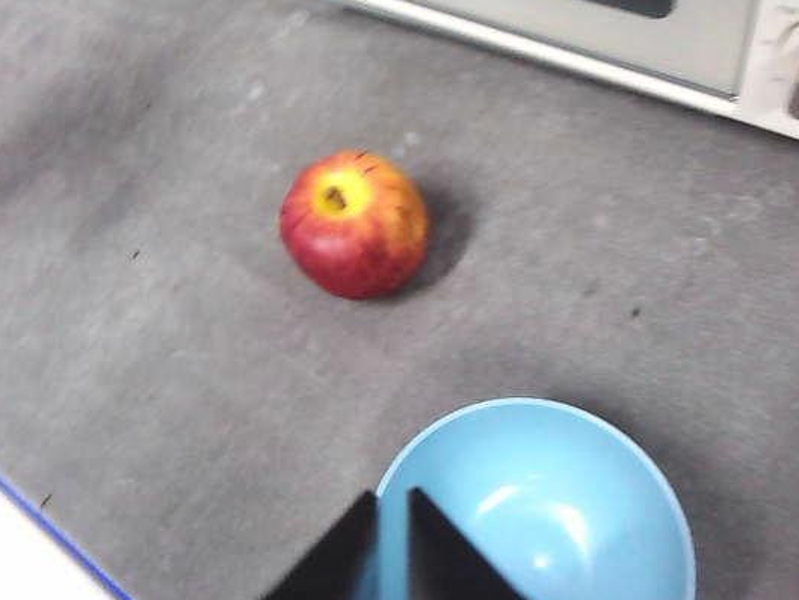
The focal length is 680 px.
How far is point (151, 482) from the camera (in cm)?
36.9
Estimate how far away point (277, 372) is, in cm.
37.4
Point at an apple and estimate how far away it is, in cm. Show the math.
Pixel: (355, 224)
Opposite edges: (299, 175), (412, 275)
Apparent size = sqrt((412 - 299)^2 + (275 - 175)^2) = 151 px
True size: about 7.6 cm
Distance from the camera = focal length * true size / apparent size = 680 * 7.6 / 151 = 34.2 cm
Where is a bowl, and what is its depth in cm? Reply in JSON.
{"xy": [536, 543], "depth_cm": 30.2}
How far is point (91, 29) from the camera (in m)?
0.538
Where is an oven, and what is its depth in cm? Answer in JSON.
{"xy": [680, 38], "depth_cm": 31.3}
